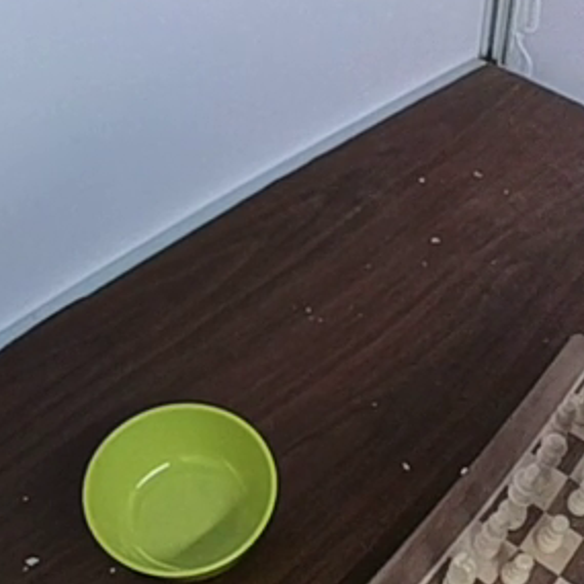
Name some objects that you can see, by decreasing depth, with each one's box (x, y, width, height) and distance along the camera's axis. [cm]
1. green bowl: [82, 404, 195, 176]; 42.3 cm
2. white chess piece: [537, 432, 31, 35]; 41.2 cm
3. white chess piece: [508, 463, 33, 49]; 39.3 cm
4. white chess piece: [471, 525, 33, 41]; 36.9 cm
5. white chess piece: [537, 514, 33, 41]; 36.4 cm

